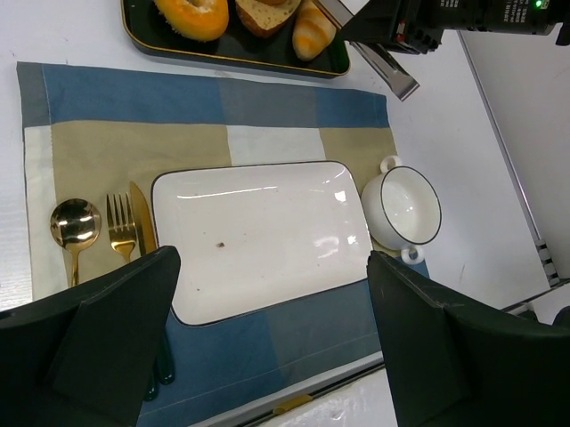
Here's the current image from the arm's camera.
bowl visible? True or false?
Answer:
True.
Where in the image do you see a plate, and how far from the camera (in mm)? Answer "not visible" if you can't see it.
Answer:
(267, 237), 394 millimeters
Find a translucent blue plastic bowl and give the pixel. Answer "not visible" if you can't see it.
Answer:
not visible
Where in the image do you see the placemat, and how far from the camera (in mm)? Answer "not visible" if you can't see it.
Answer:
(124, 99), 363 millimeters
